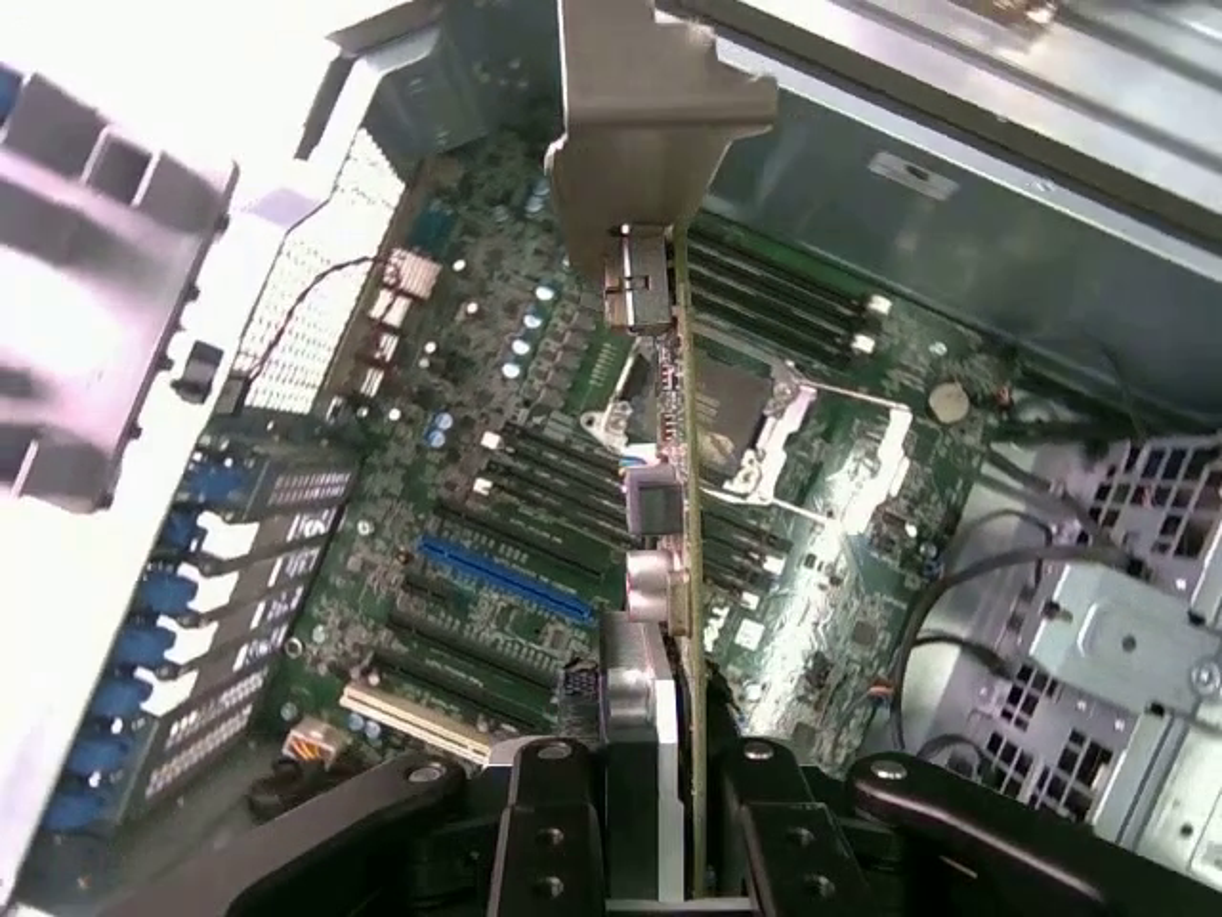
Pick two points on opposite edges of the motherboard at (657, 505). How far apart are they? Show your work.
Real span ≈ 29.4 cm
Opposite edges: (351, 416), (925, 584)
Span in the image = √((925 − 351)² + (584 − 416)²) = 598 px
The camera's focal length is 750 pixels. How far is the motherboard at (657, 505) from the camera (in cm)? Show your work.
Distance = focal length × real span / span in the image = 750 × 29.4 / 598 = 36.9 cm
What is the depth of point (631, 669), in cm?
12.4
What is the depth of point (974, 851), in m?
0.088
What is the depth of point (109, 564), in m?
0.222
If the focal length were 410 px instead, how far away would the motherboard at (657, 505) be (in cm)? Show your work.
Distance = focal length × real span / span in the image = 410 × 29.4 / 598 = 20.2 cm
